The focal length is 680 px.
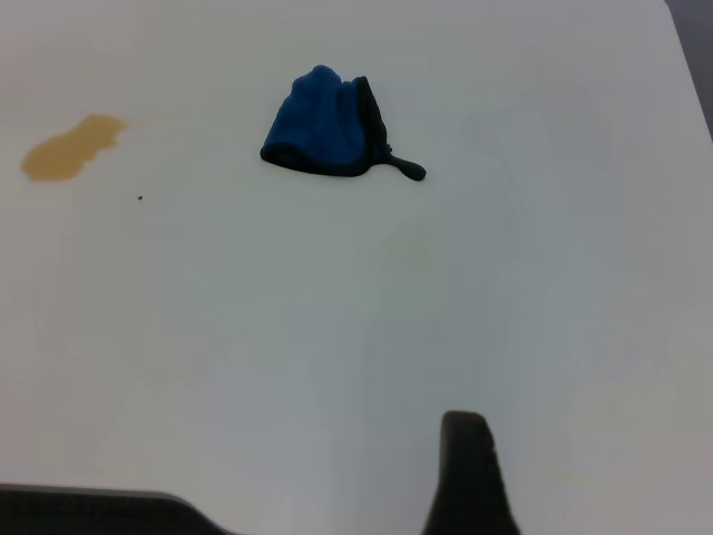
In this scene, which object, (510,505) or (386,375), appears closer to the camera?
(510,505)

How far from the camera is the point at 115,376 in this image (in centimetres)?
50.1

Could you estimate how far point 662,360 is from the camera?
0.522 m

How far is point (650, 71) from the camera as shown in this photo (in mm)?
697

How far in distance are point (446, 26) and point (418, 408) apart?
0.431 metres

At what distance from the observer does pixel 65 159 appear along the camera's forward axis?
1.995ft

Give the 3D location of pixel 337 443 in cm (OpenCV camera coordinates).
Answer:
(-1.0, 12.0, 47.9)

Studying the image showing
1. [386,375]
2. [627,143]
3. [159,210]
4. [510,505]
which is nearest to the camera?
[510,505]

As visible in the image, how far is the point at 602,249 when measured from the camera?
0.576 metres

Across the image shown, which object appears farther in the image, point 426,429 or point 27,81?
point 27,81

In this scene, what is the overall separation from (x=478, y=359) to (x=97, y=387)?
0.927ft

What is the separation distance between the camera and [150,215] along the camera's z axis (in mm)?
579

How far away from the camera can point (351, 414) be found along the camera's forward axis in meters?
0.490

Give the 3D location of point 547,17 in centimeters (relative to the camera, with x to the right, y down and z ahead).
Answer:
(21.3, -27.7, 73.8)

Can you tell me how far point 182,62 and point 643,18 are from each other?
49.4 cm

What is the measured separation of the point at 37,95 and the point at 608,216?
1.766 ft

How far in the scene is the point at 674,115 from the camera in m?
0.664

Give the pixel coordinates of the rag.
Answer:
[323,128]
